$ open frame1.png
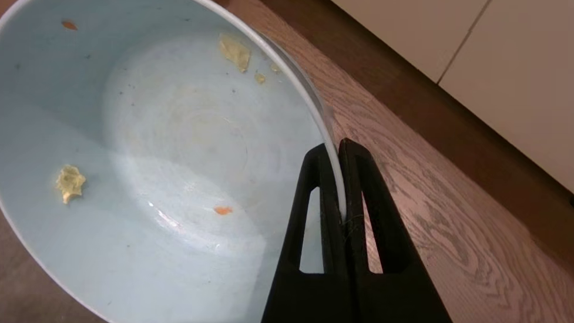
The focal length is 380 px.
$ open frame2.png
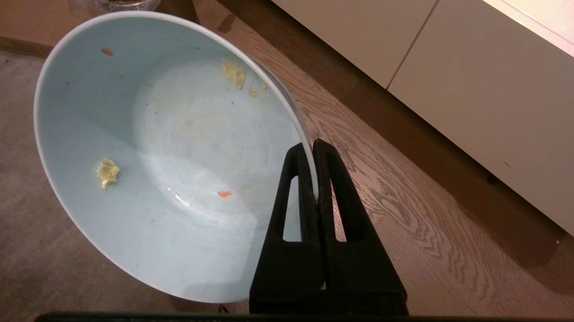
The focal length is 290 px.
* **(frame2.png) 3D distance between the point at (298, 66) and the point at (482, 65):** 499 mm
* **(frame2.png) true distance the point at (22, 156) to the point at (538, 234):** 1343 mm
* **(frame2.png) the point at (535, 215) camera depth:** 737 mm
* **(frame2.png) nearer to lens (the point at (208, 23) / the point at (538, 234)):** The point at (538, 234)
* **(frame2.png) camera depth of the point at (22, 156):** 750 mm
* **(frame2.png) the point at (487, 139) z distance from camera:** 593 mm
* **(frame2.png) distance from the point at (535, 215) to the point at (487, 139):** 323 mm
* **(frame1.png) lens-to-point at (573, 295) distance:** 669 mm
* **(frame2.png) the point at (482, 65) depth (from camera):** 487 mm
